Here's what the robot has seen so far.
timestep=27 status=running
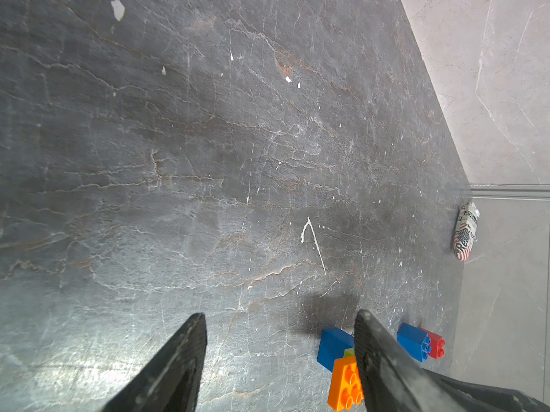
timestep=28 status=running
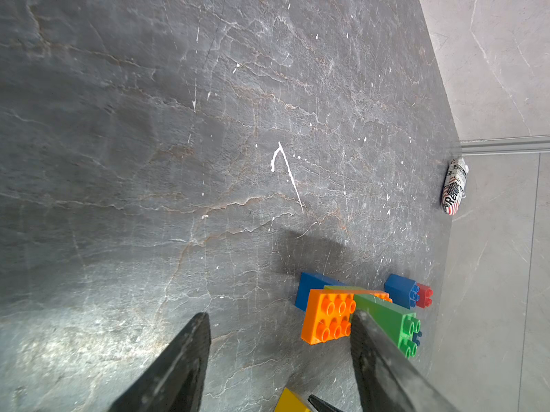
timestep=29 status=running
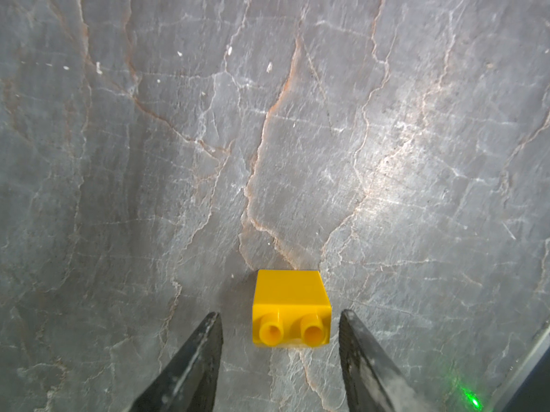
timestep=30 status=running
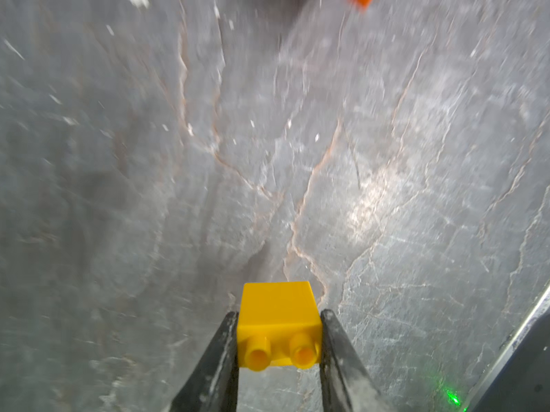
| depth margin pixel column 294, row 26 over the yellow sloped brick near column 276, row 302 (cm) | 3 |
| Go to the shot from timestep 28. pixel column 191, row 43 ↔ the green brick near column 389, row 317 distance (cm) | 22 |
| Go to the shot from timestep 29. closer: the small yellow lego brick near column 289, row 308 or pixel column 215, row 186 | small yellow lego brick near column 289, row 308 |
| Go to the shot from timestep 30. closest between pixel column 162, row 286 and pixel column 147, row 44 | pixel column 147, row 44 |
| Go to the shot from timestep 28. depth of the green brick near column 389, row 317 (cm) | 17 |
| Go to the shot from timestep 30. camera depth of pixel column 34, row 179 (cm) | 14 |
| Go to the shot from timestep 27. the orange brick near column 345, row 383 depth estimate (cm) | 19 |
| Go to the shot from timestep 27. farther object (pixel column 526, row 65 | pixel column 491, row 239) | pixel column 491, row 239 |
